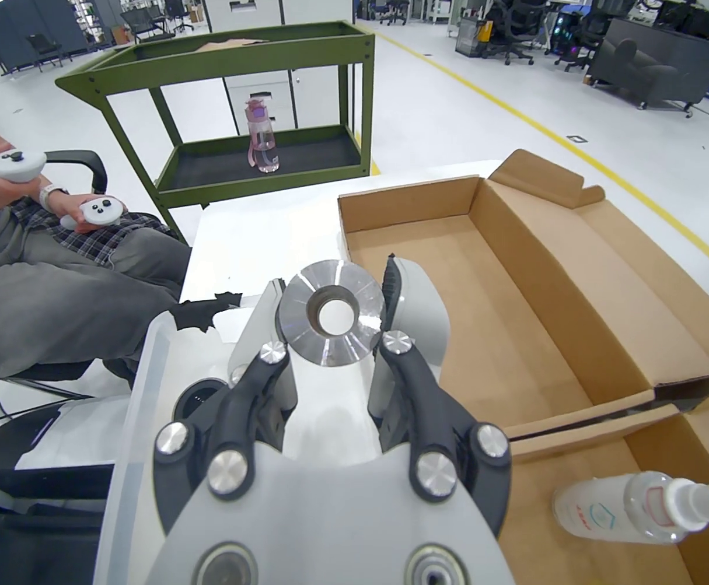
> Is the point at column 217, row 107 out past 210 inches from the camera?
No
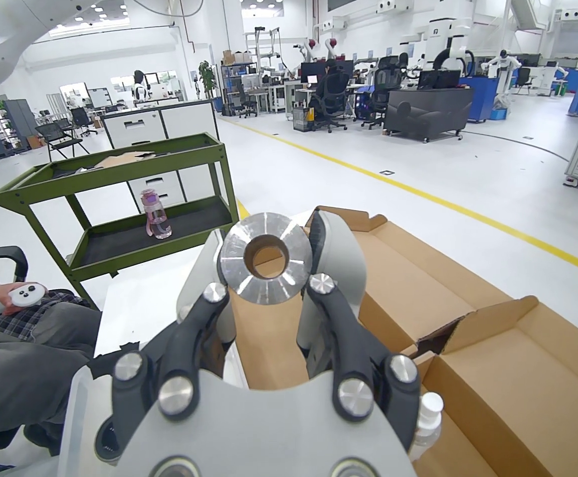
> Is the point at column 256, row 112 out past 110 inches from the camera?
Yes
